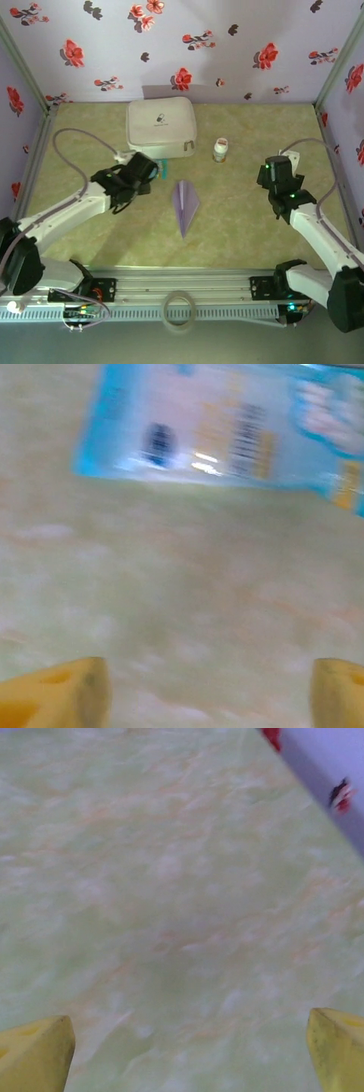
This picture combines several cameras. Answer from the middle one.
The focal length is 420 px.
Prompt: Please estimate how far the teal-and-white packet at x=237, y=441 lies ahead of the gripper tips along its pointing axis. A rough figure will do.
Response: 155 mm

Prompt: How far left or right should I steer the arm to line up with the teal-and-white packet at x=237, y=441? A rough figure will do.
Response: 14 mm right

